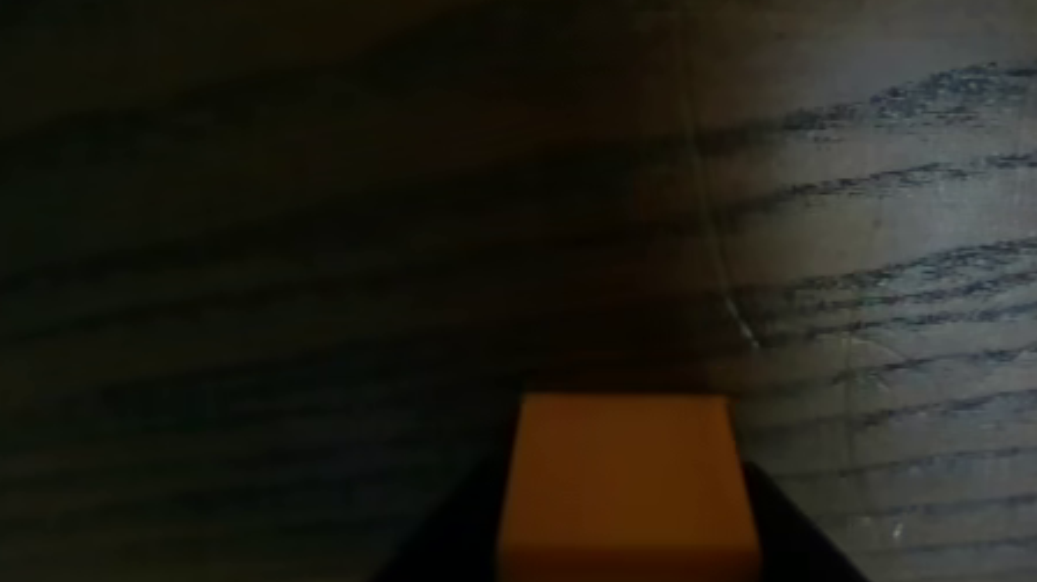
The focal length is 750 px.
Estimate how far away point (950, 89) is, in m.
0.082
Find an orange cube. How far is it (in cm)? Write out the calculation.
Pixel: (632, 559)
Endpoints: (502, 519), (752, 519)
Size in pixels = 752 - 502 = 250 px
True size ≈ 2.6 cm
Depth = focal length × true size / size in pixels = 750 × 2.6 / 250 = 7.8 cm
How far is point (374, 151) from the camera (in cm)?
8.4
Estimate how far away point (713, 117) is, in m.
0.083
